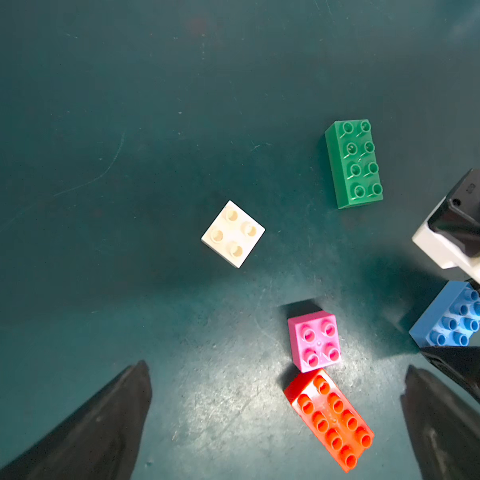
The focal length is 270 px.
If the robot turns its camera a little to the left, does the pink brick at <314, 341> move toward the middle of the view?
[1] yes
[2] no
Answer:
[2]
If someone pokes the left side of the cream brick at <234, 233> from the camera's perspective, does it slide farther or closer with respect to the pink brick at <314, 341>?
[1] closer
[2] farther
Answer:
[1]
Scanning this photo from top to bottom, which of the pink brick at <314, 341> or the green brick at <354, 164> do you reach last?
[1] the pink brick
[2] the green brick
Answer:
[1]
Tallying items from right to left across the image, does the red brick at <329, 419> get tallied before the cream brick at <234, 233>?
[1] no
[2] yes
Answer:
[2]
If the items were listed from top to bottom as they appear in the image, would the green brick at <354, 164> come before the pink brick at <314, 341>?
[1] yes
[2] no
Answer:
[1]
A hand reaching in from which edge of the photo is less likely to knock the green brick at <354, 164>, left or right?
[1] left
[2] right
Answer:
[1]
